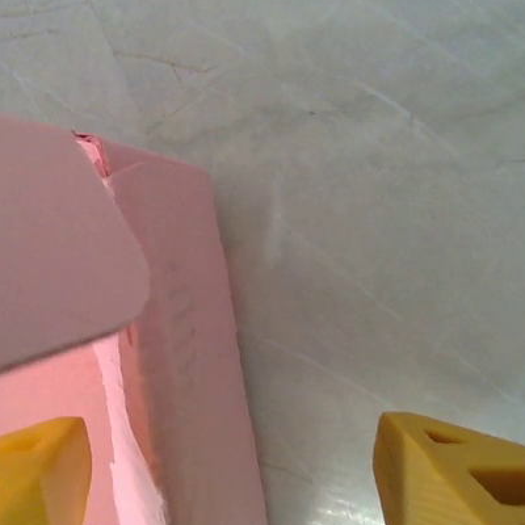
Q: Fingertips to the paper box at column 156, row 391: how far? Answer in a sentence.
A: Right now, the paper box at column 156, row 391 is 1.7 cm from the gripper tips.
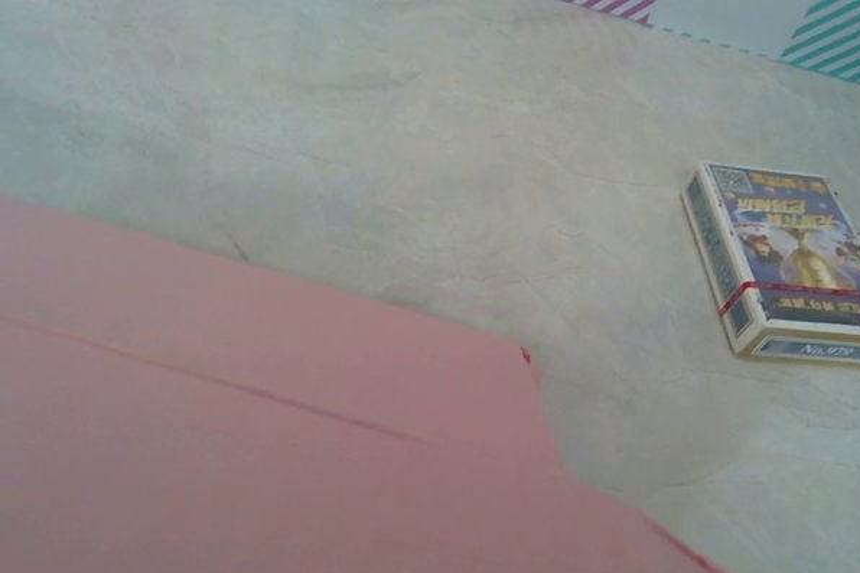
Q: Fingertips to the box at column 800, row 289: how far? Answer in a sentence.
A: Right now, the box at column 800, row 289 is 17.2 cm from the gripper tips.
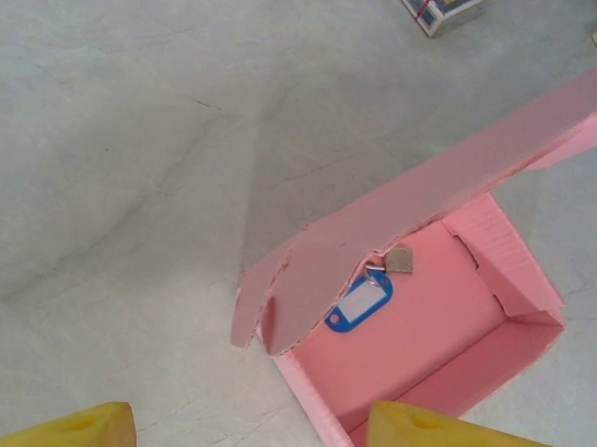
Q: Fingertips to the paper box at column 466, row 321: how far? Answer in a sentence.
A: Right now, the paper box at column 466, row 321 is 22.5 cm from the gripper tips.
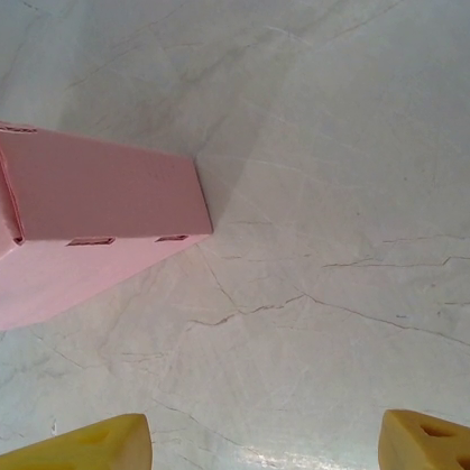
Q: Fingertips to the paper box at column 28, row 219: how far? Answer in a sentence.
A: Right now, the paper box at column 28, row 219 is 10.0 cm from the gripper tips.
